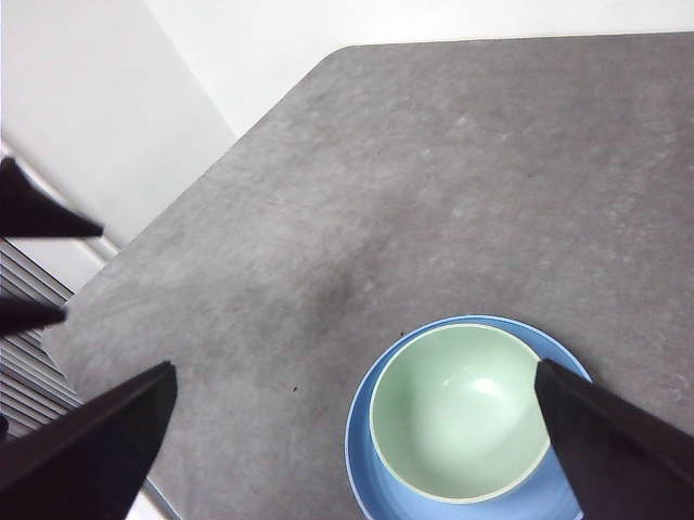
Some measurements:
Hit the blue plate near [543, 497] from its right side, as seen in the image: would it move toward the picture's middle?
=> yes
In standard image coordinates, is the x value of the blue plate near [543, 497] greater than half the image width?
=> yes
